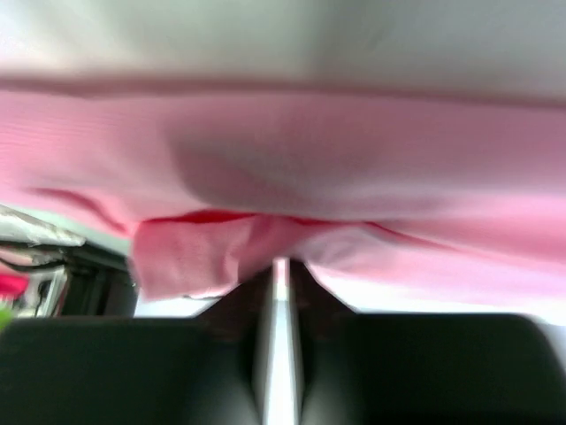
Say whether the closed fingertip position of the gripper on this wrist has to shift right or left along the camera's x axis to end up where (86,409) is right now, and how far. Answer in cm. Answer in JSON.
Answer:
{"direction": "left", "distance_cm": 1.6}

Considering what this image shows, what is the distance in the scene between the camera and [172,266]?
5.92 inches

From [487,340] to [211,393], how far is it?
43 millimetres

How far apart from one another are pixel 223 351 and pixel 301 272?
0.209 ft

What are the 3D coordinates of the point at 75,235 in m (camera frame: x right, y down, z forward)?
(-0.127, 0.016, 0.215)

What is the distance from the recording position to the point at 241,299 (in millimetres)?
92

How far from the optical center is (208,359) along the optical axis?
46mm

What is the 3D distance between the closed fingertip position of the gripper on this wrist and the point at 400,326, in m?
0.117

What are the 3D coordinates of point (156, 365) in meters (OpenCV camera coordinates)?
(-0.013, 0.016, 0.036)

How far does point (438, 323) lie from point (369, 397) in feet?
0.035

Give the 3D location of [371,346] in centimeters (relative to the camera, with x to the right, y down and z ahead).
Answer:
(0.9, 1.3, 3.4)

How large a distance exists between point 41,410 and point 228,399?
39mm

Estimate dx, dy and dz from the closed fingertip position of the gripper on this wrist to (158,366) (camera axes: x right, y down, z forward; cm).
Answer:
(-1.3, -0.4, -11.3)

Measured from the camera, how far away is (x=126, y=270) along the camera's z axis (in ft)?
0.938

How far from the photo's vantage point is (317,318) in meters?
0.077

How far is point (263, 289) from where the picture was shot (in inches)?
4.25

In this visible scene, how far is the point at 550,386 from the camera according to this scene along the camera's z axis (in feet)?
0.095

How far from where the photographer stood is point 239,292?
0.097 meters

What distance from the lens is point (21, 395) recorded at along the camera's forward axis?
2.9cm
